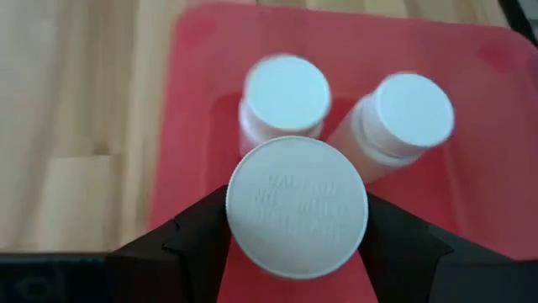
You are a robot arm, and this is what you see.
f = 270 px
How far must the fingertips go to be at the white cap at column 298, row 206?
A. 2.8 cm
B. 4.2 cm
A. 2.8 cm
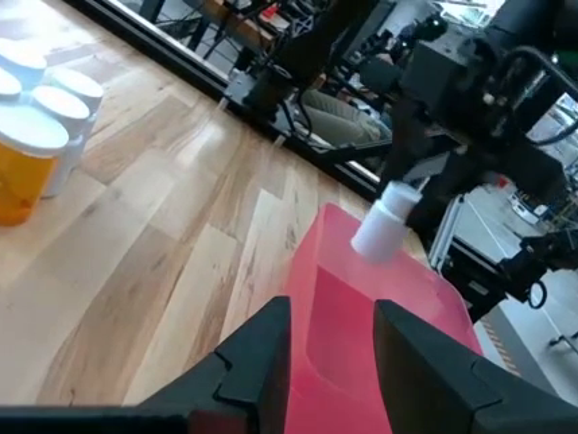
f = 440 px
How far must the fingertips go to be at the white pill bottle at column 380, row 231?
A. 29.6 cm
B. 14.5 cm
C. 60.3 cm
A. 29.6 cm
